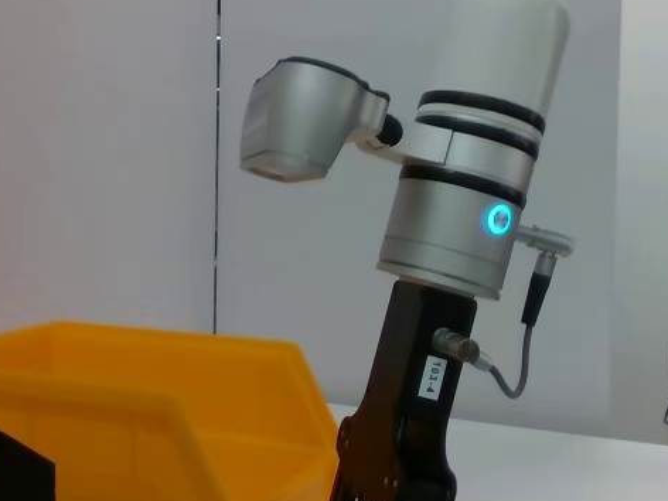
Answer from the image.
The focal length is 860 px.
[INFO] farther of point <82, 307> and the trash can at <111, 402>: Point <82, 307>
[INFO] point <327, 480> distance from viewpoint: 19.5 in
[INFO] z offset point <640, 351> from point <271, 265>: 56.0 in
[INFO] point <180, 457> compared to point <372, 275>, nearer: Point <180, 457>
